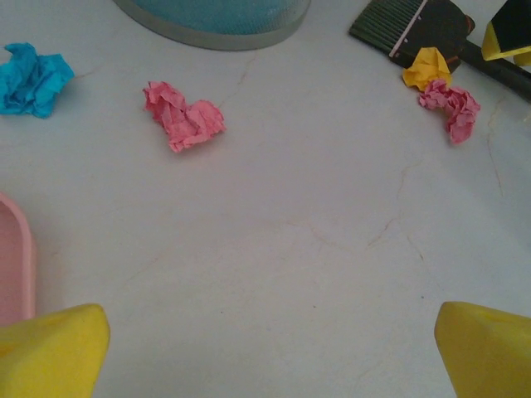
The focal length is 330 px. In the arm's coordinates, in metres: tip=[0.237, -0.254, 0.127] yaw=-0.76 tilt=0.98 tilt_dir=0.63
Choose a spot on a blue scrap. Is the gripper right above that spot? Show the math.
Blue scrap: at (32, 76)
Spot straight below the gripper: (222, 350)
Gap right in the image ≈ -0.142 m
Gap up in the image ≈ 0.165 m
Image right, in the arm's axes = (cos(yaw), sin(yaw)) = (cos(-0.76), sin(-0.76)) = (0.725, -0.689)
Image up, in the arm's axes = (-sin(yaw), cos(yaw)) = (0.689, 0.725)
Move = gap right × image right + gap up × image up = -0.142 × (0.725, -0.689) + 0.165 × (0.689, 0.725) = (0.011, 0.217) m
Target = tip + move = (0.237, -0.254) + (0.011, 0.217) = (0.248, -0.037) m
Length of the move = √(0.011² + 0.217²) = 0.217 m
Lined up (within 0.02 m)? 0.217 ≥ 0.02, so no
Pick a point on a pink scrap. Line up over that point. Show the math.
Pink scrap: at (183, 116)
Spot straight below the gripper: (222, 350)
Gap right in the image ≈ -0.039 m
Gap up in the image ≈ 0.147 m
Image right, in the arm's axes = (cos(yaw), sin(yaw)) = (cos(-0.76), sin(-0.76)) = (0.725, -0.689)
Image up, in the arm's axes = (-sin(yaw), cos(yaw)) = (0.689, 0.725)
Move = gap right × image right + gap up × image up = -0.039 × (0.725, -0.689) + 0.147 × (0.689, 0.725) = (0.073, 0.133) m
Target = tip + move = (0.237, -0.254) + (0.073, 0.133) = (0.310, -0.121) m
Length of the move = √(0.073² + 0.133²) = 0.152 m
Lined up already (within 0.02 m)? 0.152 ≥ 0.02, so no
